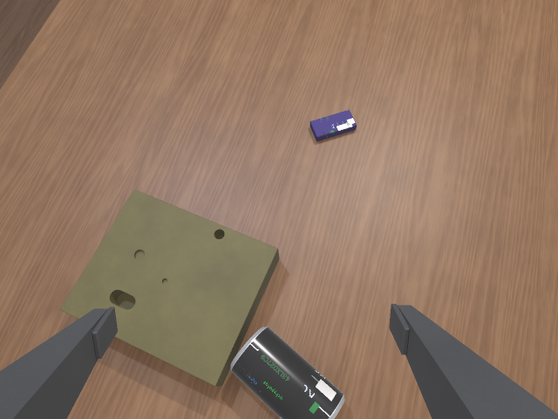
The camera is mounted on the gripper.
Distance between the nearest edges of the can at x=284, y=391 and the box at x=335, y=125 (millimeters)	285
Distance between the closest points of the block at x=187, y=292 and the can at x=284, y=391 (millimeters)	4
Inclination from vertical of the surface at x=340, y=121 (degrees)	90
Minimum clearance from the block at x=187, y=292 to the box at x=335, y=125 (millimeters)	190
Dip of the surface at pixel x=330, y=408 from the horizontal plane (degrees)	20
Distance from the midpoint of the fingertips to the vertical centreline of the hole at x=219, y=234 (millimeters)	172
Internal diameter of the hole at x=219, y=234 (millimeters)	14
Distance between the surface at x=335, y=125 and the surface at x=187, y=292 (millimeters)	325
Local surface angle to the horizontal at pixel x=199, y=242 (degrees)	0
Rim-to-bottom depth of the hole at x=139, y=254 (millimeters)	4
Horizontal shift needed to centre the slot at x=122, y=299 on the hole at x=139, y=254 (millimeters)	58
